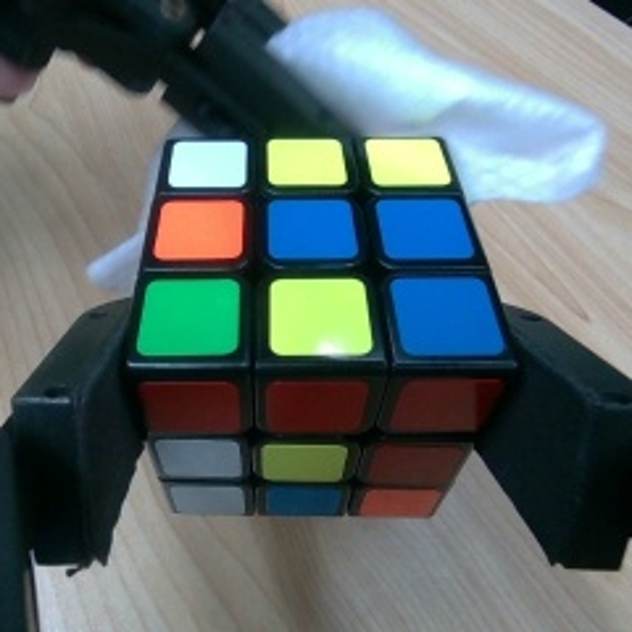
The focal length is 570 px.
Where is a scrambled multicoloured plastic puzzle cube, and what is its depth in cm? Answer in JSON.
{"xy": [322, 367], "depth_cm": 7.1}
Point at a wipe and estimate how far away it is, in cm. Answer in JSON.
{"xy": [522, 138], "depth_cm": 11.1}
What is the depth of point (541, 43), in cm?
33.8
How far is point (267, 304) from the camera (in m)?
0.076
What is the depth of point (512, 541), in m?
0.172
